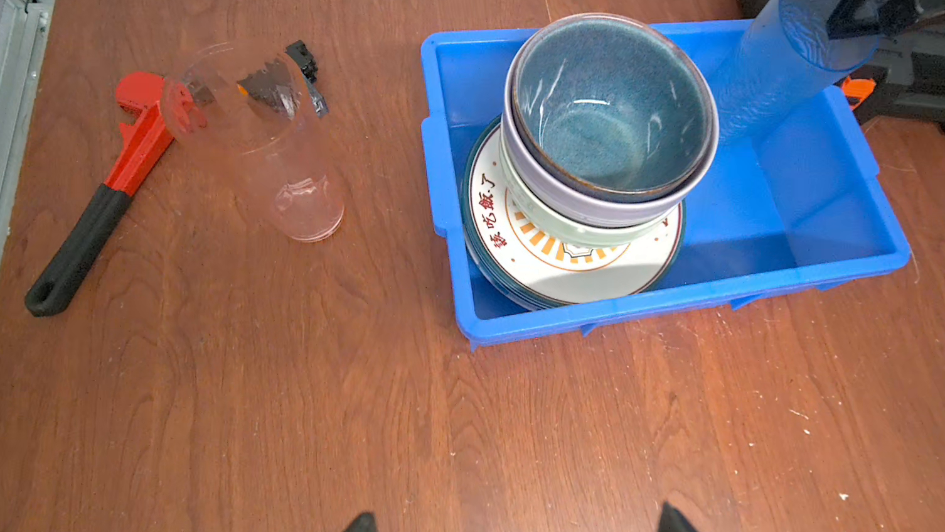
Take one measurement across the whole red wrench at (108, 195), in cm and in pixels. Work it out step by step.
Actual size ≈ 21.5 cm
Edge pixels: (57, 313), (161, 76)
Size in pixels = √((161 − 57)² + (313 − 76)²) = 259 px
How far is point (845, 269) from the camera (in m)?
0.33
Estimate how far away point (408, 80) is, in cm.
45.6
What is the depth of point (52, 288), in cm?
34.2
